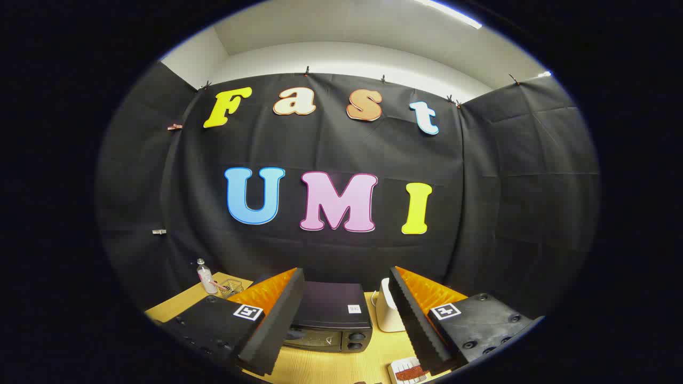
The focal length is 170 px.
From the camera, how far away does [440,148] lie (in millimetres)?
906

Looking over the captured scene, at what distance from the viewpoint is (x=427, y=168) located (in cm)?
87.8

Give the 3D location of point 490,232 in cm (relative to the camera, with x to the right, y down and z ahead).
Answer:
(83.1, 22.0, 73.9)

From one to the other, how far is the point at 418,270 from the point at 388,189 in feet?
1.809

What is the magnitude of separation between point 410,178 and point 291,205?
2.025ft

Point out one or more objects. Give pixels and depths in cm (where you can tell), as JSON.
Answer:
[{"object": "pale wooden worktop", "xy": [330, 367]}, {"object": "small clear bottle", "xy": [206, 278]}, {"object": "small white plate", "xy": [399, 366]}, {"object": "little wire basket", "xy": [232, 288]}, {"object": "toaster oven", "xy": [330, 317], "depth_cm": 30.1}, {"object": "white jug", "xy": [386, 312]}]

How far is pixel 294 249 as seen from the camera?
787 mm

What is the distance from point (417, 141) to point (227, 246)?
1249 millimetres

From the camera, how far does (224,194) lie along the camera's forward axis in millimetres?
760

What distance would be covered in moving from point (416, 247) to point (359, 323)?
0.657 m

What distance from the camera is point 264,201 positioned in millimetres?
784

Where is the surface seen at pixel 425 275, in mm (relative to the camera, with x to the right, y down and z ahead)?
(453, 509, 853)

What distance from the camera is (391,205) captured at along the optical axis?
83.7cm

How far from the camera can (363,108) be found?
2.816 ft

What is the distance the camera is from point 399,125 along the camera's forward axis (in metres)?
0.881
